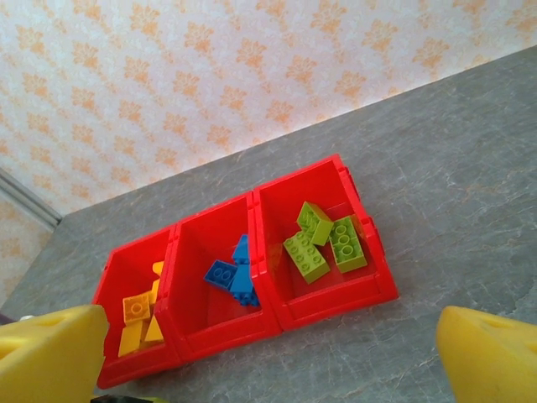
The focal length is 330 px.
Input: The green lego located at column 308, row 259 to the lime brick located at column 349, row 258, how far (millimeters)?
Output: The straight-line distance between the green lego located at column 308, row 259 and the lime brick located at column 349, row 258 is 48 millimeters.
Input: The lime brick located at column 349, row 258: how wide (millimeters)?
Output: A gripper closing on the lime brick located at column 349, row 258 needs an opening of about 31 millimeters.
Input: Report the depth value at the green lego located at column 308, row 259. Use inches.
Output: Looking through the camera, the green lego located at column 308, row 259 is about 15.1 inches away.
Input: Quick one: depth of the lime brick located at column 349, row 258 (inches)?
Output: The estimated depth of the lime brick located at column 349, row 258 from the camera is 14.4 inches.
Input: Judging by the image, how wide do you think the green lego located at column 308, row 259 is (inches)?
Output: In reality, the green lego located at column 308, row 259 is 1.2 inches wide.
